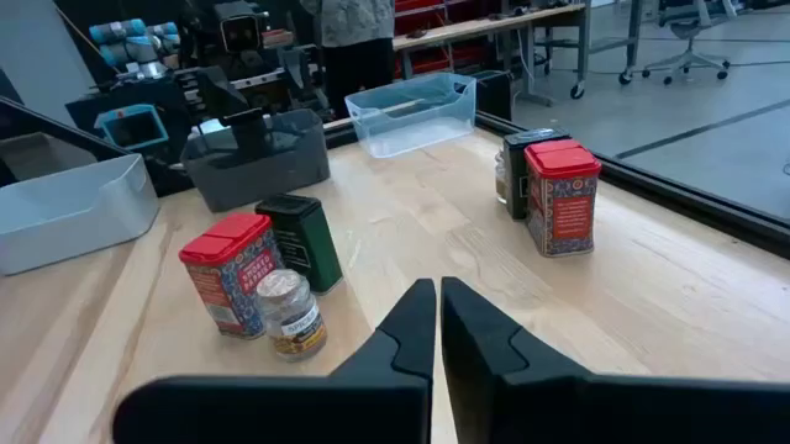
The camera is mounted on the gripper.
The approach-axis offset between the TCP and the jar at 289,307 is 5 inches.
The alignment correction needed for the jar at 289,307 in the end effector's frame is 3 inches to the left and 4 inches down.
